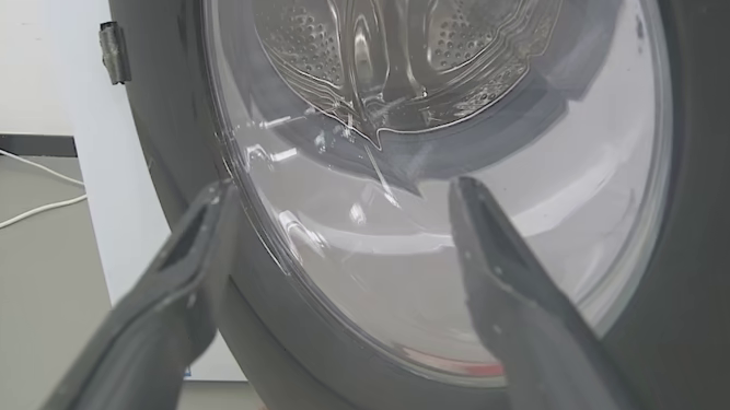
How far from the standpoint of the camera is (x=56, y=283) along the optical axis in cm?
84.9

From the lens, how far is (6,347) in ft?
2.428

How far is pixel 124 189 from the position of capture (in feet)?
1.679

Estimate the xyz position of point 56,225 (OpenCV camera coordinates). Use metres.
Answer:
(-0.568, 0.038, 0.972)

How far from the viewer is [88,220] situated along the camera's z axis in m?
0.987

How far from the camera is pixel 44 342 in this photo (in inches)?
29.64

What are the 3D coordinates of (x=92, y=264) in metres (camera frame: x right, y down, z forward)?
(-0.455, 0.098, 0.889)

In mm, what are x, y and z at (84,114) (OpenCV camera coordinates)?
(-250, -81, 466)

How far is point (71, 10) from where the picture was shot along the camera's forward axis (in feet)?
1.349

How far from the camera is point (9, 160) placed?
1146 millimetres

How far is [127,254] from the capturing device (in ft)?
1.831

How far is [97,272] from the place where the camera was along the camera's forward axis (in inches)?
34.41
